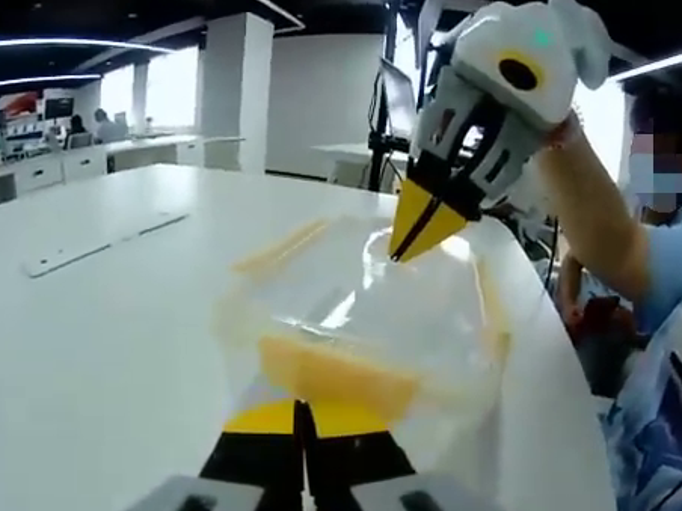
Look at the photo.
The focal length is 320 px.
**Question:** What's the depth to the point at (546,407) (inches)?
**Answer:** approximately 7.3 inches

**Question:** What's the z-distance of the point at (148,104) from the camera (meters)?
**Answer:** approximately 4.722 meters

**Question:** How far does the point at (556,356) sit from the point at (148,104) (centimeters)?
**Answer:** approximately 656.3 centimeters

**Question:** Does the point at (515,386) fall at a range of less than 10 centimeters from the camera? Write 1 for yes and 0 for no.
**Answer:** 0

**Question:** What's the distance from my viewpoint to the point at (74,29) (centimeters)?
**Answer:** approximately 236.2 centimeters

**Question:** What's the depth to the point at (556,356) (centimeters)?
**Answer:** approximately 24.4 centimeters

